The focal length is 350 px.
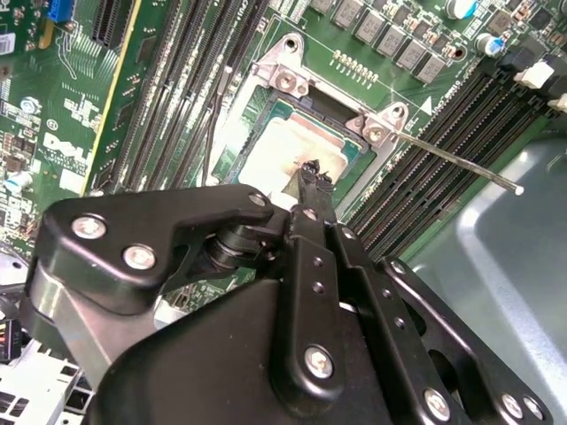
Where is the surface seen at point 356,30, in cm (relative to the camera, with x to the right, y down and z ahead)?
(2.9, -7.1, 13.7)

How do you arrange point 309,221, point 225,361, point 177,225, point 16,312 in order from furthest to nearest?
1. point 16,312
2. point 309,221
3. point 177,225
4. point 225,361

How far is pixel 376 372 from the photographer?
0.077 m

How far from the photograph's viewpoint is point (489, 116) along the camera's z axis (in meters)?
0.157

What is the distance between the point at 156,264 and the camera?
70 mm

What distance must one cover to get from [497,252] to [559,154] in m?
0.050

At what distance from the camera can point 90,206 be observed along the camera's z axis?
74 mm

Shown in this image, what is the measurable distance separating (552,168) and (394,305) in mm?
117

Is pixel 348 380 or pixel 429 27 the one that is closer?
pixel 348 380

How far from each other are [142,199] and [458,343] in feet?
0.307

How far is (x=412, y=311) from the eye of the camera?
10.8cm

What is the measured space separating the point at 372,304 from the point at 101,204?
0.226 ft

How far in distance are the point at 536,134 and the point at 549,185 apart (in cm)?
2.7

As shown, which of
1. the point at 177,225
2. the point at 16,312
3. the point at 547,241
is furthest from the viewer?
the point at 16,312

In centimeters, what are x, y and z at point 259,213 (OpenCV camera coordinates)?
(-0.7, 0.1, 10.8)

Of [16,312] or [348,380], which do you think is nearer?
[348,380]

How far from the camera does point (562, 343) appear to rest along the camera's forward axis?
12.0cm

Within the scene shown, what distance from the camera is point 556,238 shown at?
0.456 feet

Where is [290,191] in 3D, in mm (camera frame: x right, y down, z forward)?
(4, -9, 161)

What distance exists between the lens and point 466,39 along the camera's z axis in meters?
0.141

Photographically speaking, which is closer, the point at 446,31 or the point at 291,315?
the point at 291,315

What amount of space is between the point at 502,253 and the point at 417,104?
0.078m

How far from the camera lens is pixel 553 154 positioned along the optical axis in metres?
0.155
